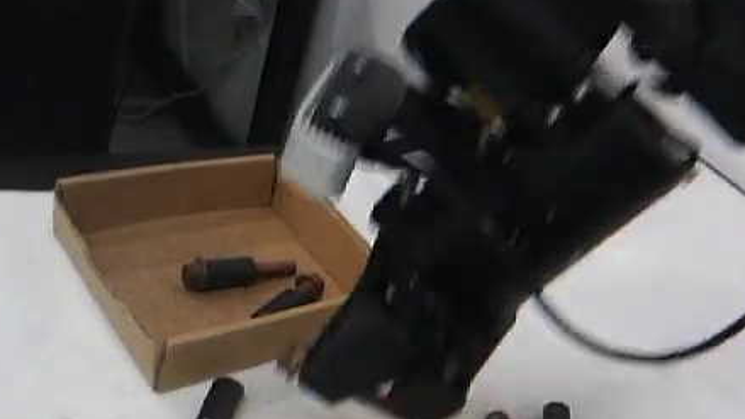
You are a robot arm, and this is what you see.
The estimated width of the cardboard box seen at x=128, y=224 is 0.166 m.
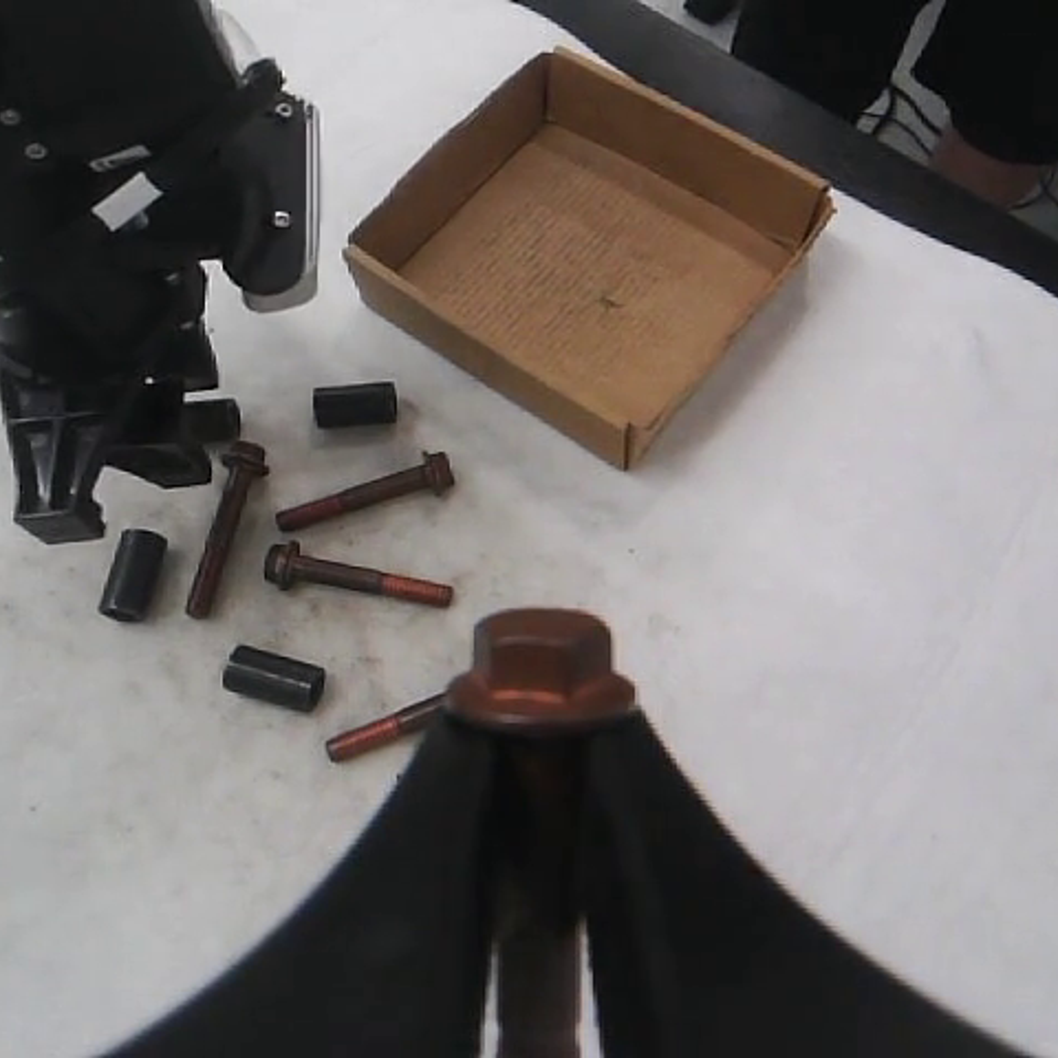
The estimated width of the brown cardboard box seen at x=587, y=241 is 0.161 m.
